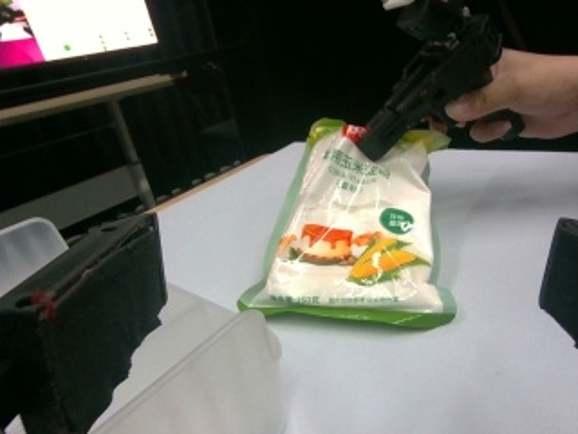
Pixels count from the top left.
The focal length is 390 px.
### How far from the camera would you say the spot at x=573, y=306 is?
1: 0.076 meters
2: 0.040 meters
1

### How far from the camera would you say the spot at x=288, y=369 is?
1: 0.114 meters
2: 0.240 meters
2

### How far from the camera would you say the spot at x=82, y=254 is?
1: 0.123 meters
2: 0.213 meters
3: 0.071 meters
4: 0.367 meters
3

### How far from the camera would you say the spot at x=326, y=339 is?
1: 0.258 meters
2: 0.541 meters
1

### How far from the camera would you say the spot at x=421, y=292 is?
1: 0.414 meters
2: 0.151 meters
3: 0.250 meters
3

